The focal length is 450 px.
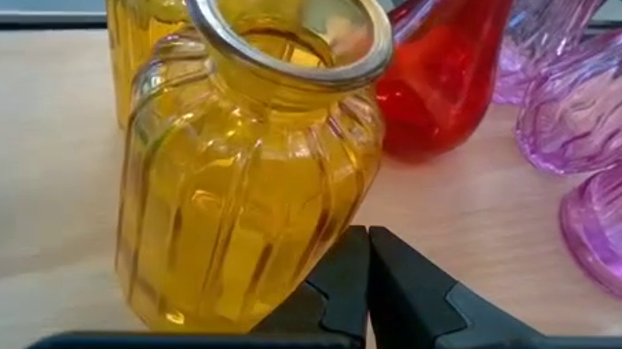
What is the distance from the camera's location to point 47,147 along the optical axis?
168 millimetres

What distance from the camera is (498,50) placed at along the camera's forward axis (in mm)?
176

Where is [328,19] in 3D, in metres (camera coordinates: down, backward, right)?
(-0.036, -0.103, 0.004)

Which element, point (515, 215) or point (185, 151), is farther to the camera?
point (515, 215)

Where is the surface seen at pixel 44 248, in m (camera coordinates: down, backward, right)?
(0.024, -0.149, -0.087)

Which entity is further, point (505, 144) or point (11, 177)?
point (505, 144)

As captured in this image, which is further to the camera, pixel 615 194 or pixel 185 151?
pixel 615 194

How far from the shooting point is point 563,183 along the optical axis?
0.775 ft

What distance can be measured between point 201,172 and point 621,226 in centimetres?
19.0

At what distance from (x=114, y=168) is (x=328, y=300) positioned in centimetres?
13.0

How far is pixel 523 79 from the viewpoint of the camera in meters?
0.235

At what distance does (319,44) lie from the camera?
106mm

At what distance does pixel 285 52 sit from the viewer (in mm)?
108

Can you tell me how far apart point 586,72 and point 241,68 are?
7.21 inches

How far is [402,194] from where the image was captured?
20.2 cm

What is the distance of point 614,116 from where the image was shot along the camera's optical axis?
197 mm
